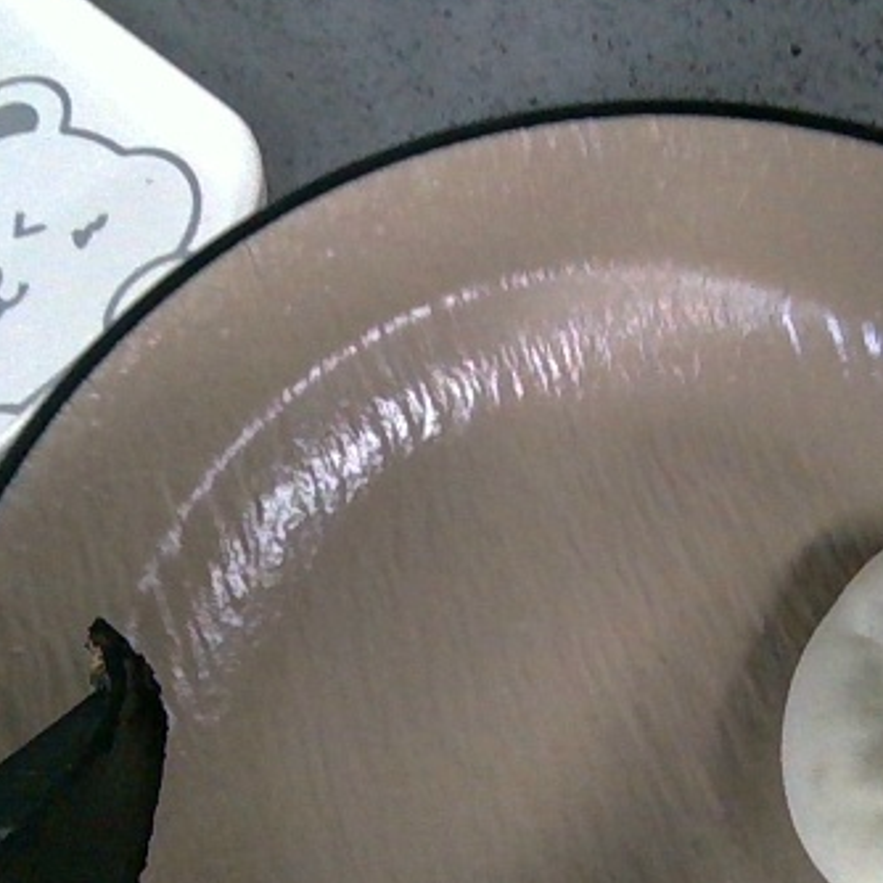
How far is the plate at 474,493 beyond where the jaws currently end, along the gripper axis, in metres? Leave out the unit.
0.085
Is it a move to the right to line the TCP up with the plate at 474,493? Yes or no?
No.
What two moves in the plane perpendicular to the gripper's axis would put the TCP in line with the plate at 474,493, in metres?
left 0.012 and down 0.026
